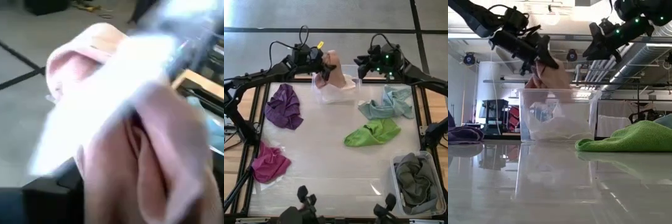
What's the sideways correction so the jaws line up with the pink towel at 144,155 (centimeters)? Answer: Left 0.4 centimeters.
